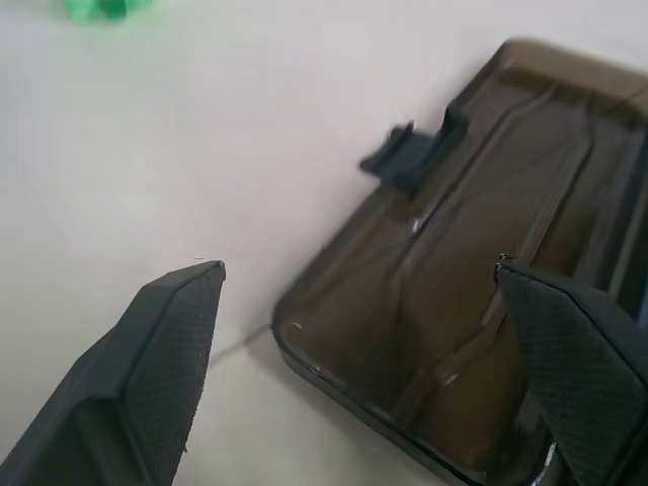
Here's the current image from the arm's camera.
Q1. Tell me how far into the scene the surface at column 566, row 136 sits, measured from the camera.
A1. approx. 17.4 cm

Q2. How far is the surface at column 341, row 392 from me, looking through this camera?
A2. approx. 11.1 cm

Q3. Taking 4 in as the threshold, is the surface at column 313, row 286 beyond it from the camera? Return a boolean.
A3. true

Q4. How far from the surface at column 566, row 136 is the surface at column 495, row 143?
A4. approx. 3.2 cm

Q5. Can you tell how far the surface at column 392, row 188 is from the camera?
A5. approx. 15.6 cm

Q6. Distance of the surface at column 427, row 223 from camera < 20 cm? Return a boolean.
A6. true

